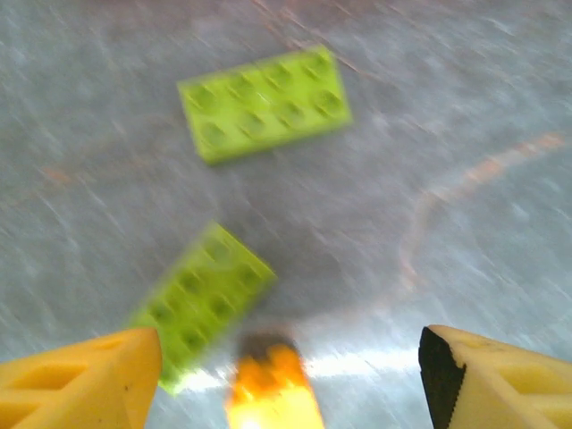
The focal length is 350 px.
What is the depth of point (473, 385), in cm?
6.6
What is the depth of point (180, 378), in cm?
13.7
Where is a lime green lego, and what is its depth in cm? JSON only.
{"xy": [245, 109], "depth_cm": 14.2}
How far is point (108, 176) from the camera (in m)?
0.157
